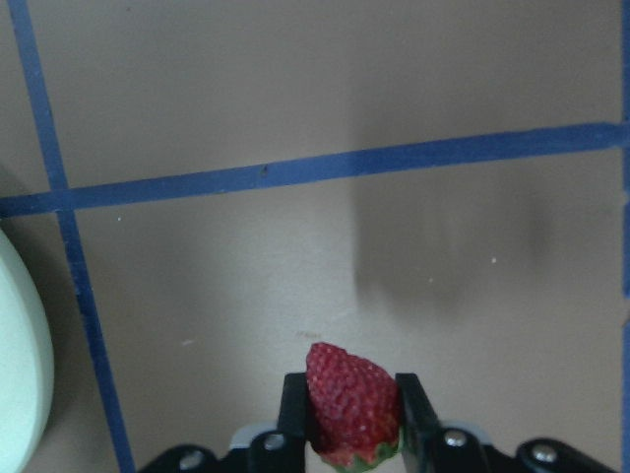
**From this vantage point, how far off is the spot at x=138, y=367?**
223 mm.

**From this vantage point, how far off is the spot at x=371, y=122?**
177 mm.

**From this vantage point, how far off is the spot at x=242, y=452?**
116 mm.

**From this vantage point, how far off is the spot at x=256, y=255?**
198 mm.

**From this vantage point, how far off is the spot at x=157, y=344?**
218 mm.

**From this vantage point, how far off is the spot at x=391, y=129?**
176 mm.

